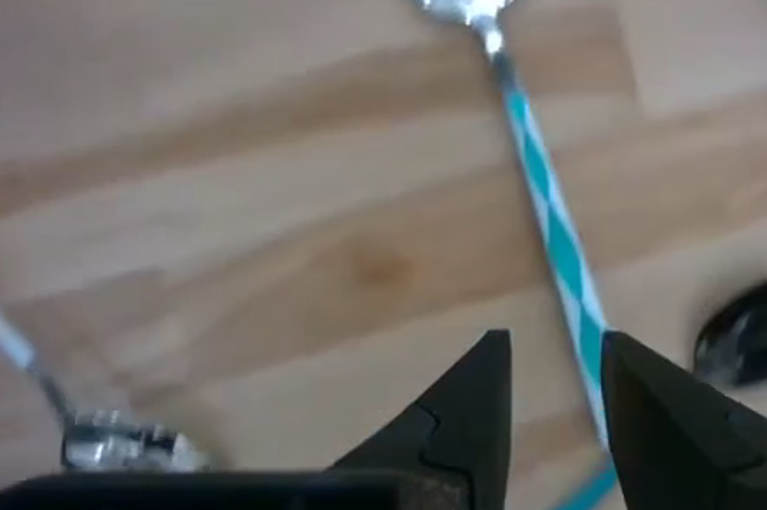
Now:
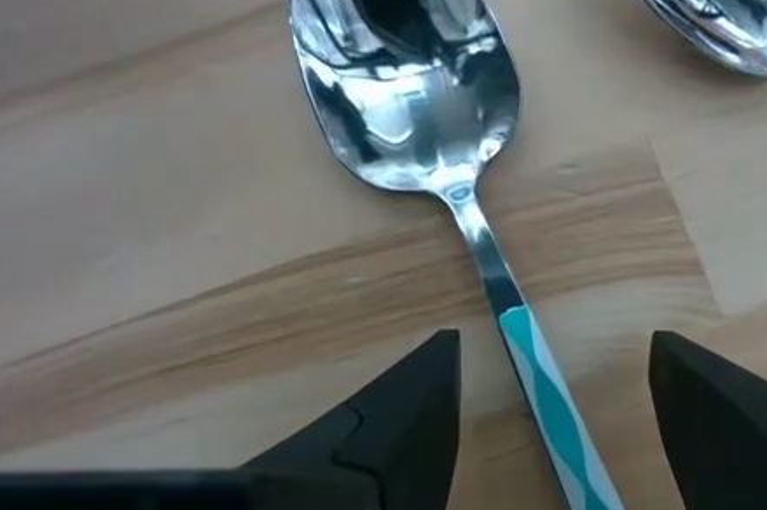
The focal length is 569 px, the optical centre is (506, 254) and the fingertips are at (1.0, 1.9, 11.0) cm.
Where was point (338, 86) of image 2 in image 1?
out of view
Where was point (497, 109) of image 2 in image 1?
out of view
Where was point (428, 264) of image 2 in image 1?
[461, 69]
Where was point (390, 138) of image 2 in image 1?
out of view
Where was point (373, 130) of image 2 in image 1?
out of view
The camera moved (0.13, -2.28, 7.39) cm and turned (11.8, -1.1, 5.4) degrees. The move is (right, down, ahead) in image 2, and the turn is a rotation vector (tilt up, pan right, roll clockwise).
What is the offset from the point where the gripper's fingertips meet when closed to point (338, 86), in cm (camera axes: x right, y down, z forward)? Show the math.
In image 1: out of view, so can't triangulate
Estimated depth ≈ 11.5 cm
Right of the camera = (x - centre x) * depth / focal length = (338 - 506) * 11.5 / 569 = -3.4 cm
Down from the camera = (y - centre y) * depth / focal length = (86 - 254) * 11.5 / 569 = -3.4 cm
From the fingertips = (right, down, depth) - fingertips = (-3.4, -3.4, 11.5) - (1.0, 1.9, 11.0) = (-4.4, -5.3, 0.5) cm
Between the fingers? no
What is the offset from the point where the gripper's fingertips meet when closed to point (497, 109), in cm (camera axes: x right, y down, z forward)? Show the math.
In image 1: out of view, so can't triangulate
Estimated depth ≈ 11.7 cm
Right of the camera = (x - centre x) * depth / focal length = (497 - 506) * 11.7 / 569 = -0.2 cm
Down from the camera = (y - centre y) * depth / focal length = (109 - 254) * 11.7 / 569 = -3.0 cm
From the fingertips = (right, down, depth) - fingertips = (-0.2, -3.0, 11.7) - (1.0, 1.9, 11.0) = (-1.2, -4.9, 0.7) cm
Between the fingers? no
